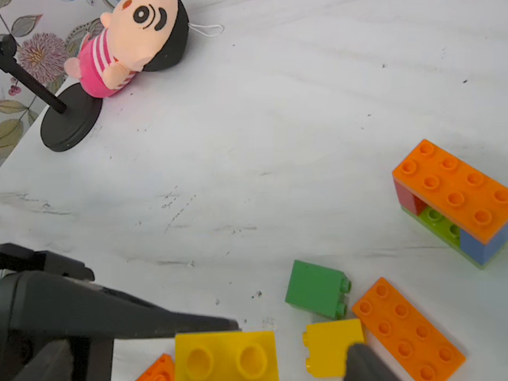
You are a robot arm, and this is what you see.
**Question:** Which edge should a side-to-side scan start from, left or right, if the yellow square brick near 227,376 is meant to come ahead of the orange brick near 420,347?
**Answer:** left

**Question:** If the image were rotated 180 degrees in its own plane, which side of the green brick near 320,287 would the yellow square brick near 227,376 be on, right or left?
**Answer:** right

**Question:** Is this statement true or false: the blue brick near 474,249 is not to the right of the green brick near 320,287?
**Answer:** false

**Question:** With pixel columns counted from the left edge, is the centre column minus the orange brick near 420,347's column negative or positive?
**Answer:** negative

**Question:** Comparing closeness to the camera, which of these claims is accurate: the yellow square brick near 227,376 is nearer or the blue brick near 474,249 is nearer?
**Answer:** the yellow square brick is nearer

